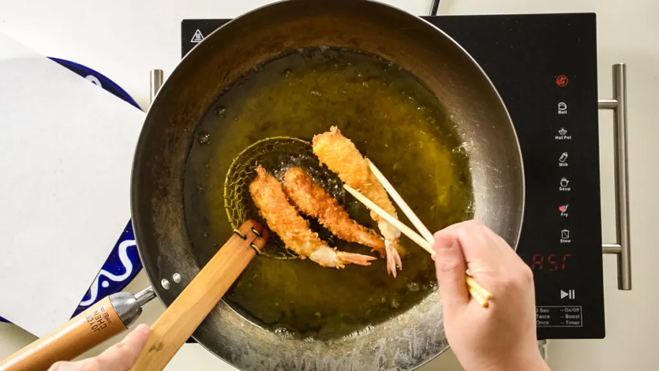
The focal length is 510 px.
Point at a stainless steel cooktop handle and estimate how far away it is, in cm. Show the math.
Location: (620, 176)
Endpoints: (618, 63), (623, 289)
Size in pixels = √((623 − 618)² + (289 − 63)²) = 226 px
Actual size ≈ 19.7 cm
Distance = focal length × actual size ÷ size in pixels = 510 × 19.7 ÷ 226 = 44.5 cm
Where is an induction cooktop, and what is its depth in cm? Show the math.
Location: (547, 145)
Endpoints: (474, 17), (603, 337)
Size in pixels = √((603 − 474)² + (337 − 17)²) = 345 px
Actual size ≈ 30.5 cm
Distance = focal length × actual size ÷ size in pixels = 510 × 30.5 ÷ 345 = 45.1 cm
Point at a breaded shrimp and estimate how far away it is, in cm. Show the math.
Location: (360, 181)
Endpoints: (327, 131), (402, 267)
Size in pixels = √((402 − 327)² + (267 − 131)²) = 155 px
Actual size ≈ 13.7 cm
Distance = focal length × actual size ÷ size in pixels = 510 × 13.7 ÷ 155 = 45.1 cm
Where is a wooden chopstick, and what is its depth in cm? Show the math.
Location: (412, 234)
Endpoints: (367, 160), (488, 303)
Size in pixels = √((488 − 367)² + (303 − 160)²) = 187 px
Actual size ≈ 14.9 cm
Distance = focal length × actual size ÷ size in pixels = 510 × 14.9 ÷ 187 = 40.6 cm
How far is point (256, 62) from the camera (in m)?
0.466
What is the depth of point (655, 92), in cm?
50.8
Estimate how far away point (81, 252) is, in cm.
49.0
